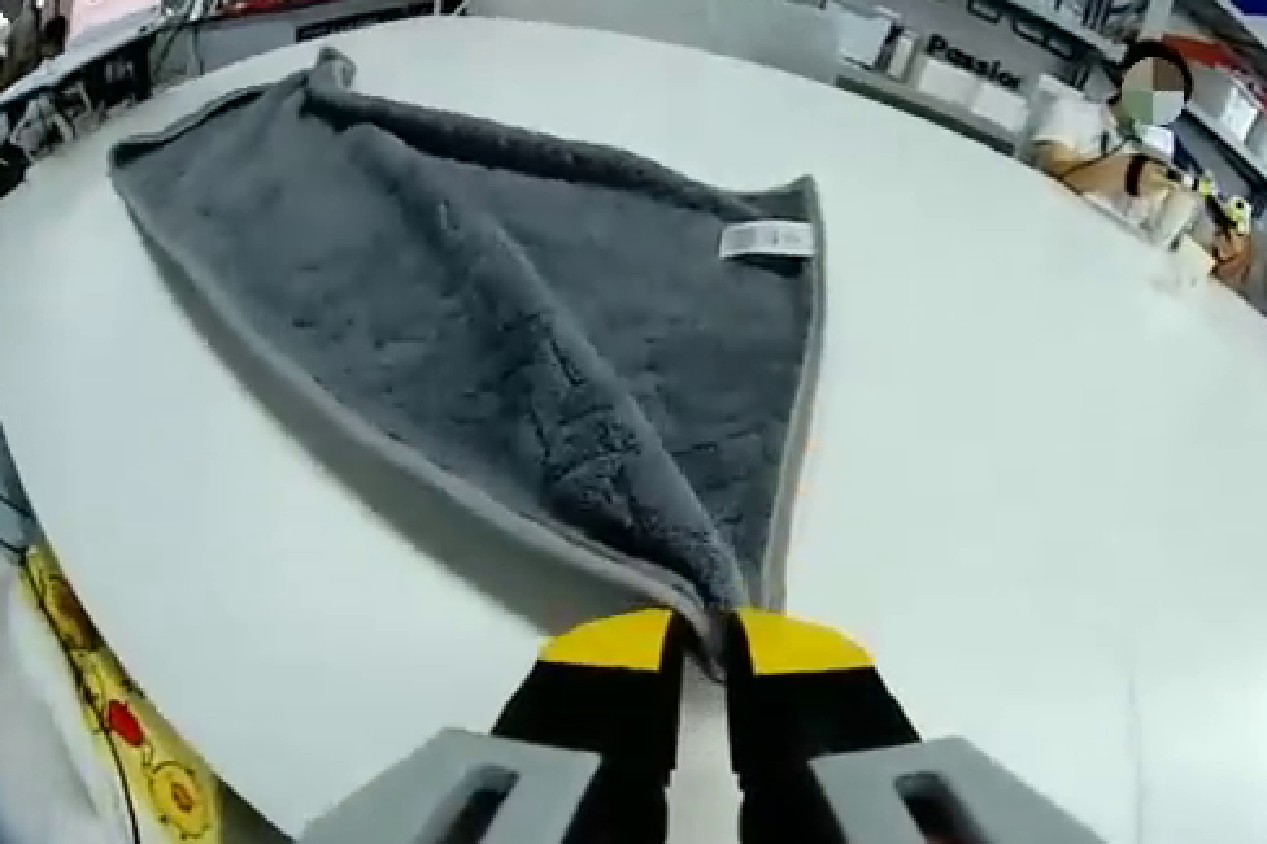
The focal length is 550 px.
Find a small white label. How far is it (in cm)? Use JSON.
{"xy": [751, 237], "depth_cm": 31.1}
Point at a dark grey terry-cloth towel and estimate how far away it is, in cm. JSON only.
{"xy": [510, 305], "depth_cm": 20.2}
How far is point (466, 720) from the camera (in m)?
0.11
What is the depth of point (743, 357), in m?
0.24
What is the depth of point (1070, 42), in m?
2.05
